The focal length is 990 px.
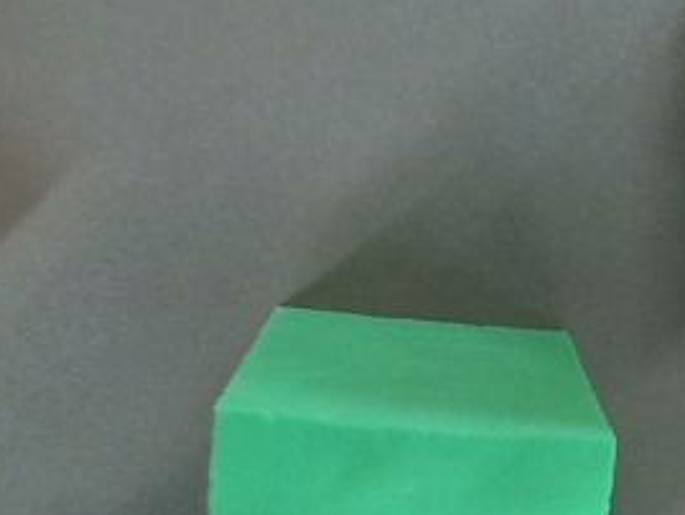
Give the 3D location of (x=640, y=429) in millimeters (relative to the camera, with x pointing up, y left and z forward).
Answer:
(-37, -64, 207)

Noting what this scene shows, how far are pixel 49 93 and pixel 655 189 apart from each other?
0.125 metres

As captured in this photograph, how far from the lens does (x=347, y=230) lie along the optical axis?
0.206 meters

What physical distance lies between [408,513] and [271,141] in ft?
0.275

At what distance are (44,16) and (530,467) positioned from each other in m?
0.131

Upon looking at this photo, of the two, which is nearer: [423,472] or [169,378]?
[423,472]

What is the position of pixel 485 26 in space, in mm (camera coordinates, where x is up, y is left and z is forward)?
(46, -29, 194)

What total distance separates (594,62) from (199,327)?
99 millimetres

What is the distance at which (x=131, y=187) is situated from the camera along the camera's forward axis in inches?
8.23

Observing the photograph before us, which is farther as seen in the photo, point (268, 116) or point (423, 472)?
point (268, 116)

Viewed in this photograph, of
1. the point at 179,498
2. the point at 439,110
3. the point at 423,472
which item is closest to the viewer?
the point at 423,472

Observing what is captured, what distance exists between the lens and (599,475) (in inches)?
5.93

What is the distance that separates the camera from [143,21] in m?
0.202

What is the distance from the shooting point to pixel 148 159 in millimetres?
207

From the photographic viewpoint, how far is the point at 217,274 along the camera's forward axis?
211 mm

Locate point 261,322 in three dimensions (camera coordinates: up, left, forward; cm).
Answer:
(-1.3, 1.6, 21.2)

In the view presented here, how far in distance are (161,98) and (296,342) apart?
5.8 centimetres

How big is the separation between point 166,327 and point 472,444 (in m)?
0.085

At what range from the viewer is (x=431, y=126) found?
200 millimetres

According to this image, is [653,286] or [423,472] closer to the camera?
[423,472]

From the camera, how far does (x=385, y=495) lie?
15.4cm

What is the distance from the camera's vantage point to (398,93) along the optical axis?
0.199 m

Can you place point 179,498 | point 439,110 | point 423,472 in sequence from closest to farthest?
point 423,472
point 439,110
point 179,498
